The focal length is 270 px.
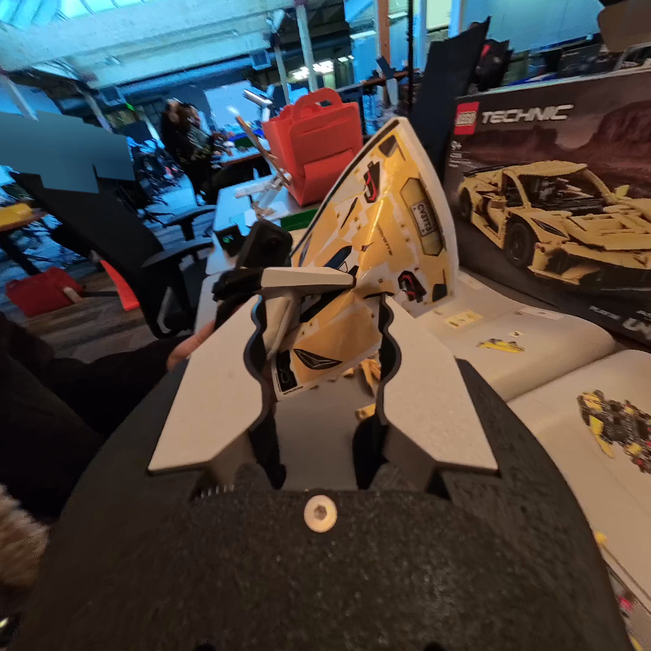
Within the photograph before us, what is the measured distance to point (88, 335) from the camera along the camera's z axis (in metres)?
2.122

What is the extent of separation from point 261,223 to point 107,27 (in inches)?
273.05

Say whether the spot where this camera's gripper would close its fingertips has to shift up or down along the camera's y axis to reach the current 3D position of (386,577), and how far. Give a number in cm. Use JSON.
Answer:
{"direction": "down", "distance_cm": 5.4}

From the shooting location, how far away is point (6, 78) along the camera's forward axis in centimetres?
430.1

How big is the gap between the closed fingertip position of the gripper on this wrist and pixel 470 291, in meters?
0.408

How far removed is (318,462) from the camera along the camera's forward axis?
303mm

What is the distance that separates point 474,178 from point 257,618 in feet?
1.813

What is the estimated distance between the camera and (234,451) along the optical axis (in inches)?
2.58

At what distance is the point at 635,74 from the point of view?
0.261 m

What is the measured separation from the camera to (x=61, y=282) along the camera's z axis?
262.6 cm

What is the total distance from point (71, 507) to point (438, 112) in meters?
1.483

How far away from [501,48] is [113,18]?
5639 mm

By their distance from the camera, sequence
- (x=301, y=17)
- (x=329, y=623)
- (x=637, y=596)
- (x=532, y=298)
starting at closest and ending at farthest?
(x=329, y=623) < (x=637, y=596) < (x=532, y=298) < (x=301, y=17)

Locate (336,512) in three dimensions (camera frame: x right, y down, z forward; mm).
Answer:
(2, 34, 50)

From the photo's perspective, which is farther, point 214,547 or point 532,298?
point 532,298

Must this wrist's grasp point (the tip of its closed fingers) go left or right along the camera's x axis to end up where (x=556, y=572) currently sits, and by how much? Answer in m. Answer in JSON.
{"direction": "right", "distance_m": 0.039}

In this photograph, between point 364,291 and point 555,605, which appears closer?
point 555,605

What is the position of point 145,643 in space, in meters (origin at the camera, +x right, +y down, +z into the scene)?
(-0.024, 0.043, 0.037)

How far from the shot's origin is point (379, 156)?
0.494 feet

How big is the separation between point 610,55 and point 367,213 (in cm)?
229.7

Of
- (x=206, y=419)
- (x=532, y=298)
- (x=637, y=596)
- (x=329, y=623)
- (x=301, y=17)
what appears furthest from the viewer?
(x=301, y=17)

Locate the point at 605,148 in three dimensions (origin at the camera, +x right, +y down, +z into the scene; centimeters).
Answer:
(30.4, -19.2, 29.6)

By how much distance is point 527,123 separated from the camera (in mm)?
353

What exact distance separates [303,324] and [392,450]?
10.6 cm

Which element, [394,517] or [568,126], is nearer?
[394,517]

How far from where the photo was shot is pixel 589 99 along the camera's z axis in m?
0.295

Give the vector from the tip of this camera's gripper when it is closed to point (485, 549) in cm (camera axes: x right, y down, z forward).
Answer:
(2.7, 5.2, -10.7)
